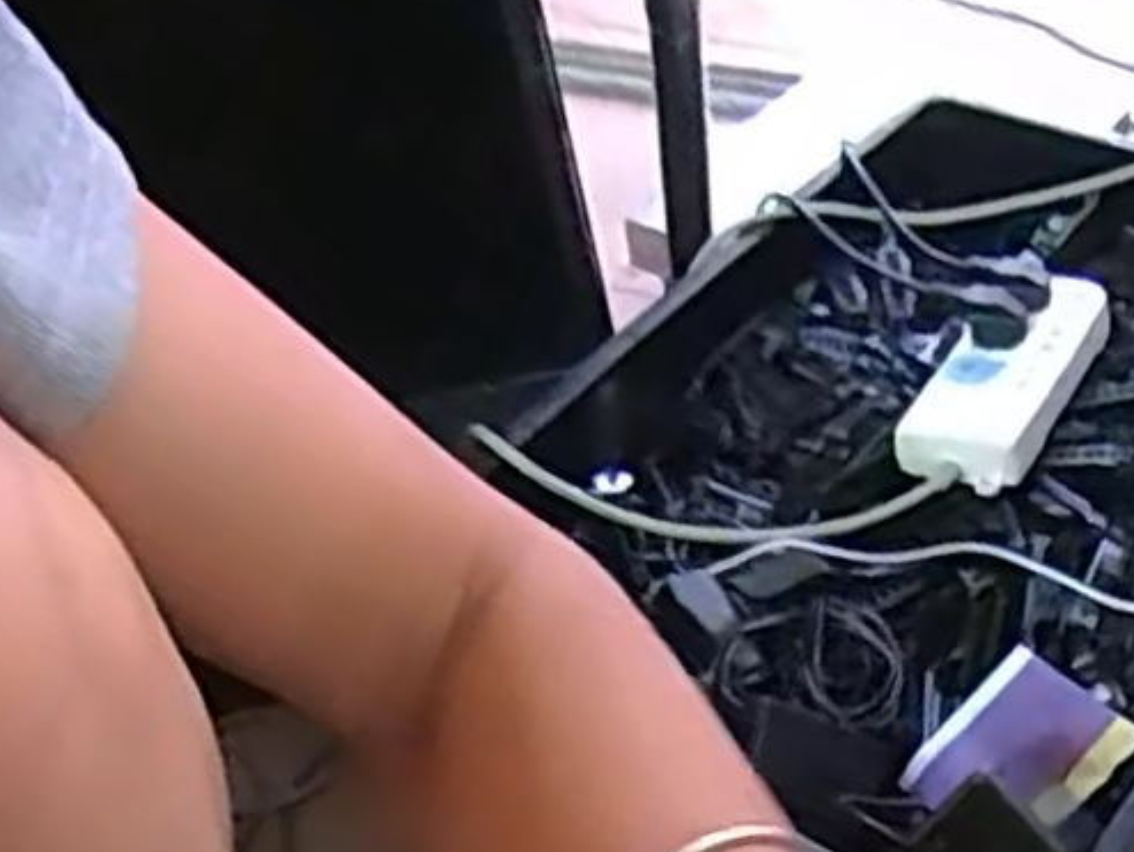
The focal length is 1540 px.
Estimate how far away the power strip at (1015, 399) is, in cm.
90.9
